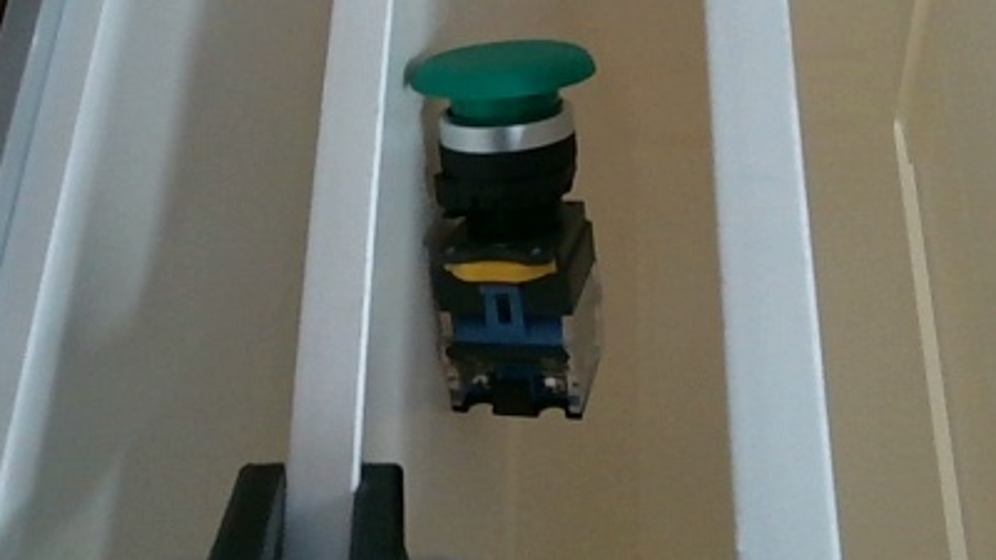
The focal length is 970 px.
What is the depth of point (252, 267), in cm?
25.3
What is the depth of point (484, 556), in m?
0.236
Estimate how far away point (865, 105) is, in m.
0.435
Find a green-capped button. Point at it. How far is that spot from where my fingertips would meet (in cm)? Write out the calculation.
Where the fingertips would meet: at (320, 522), depth ≈ 16.4 cm
Green-capped button: at (509, 83), depth ≈ 18.4 cm
Ahead = object depth − fingertip depth = 18.4 − 16.4 = 2.0 cm
Right of the fingertips ≈ 3.5 cm
Down from the fingertips ≈ -7.6 cm
Distance = √(ahead² + right² + down²) = √(2.0² + 3.5² + (-7.6)²) = 8.6 cm
